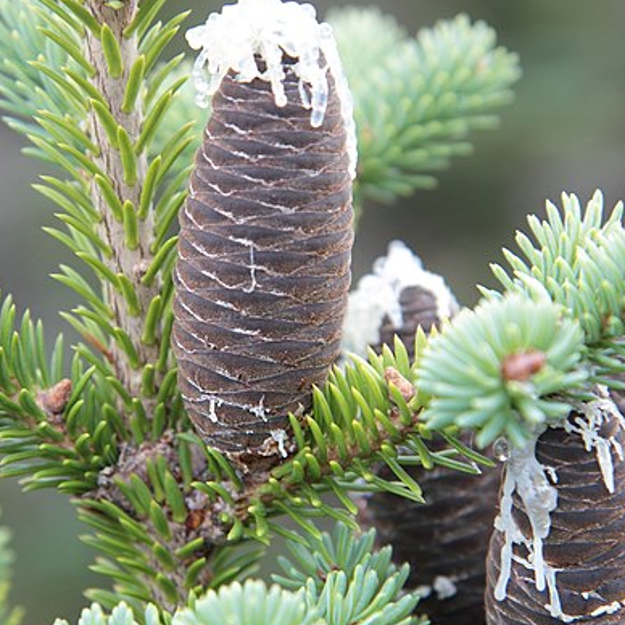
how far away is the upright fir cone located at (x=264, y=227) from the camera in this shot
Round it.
around 28 centimeters
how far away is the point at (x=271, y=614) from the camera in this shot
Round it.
around 25 centimeters
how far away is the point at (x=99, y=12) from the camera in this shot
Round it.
around 30 centimeters
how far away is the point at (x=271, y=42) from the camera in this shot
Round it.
around 28 centimeters
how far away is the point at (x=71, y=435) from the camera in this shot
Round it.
around 31 centimeters
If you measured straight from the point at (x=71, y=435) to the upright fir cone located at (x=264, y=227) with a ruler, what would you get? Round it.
around 6 centimeters
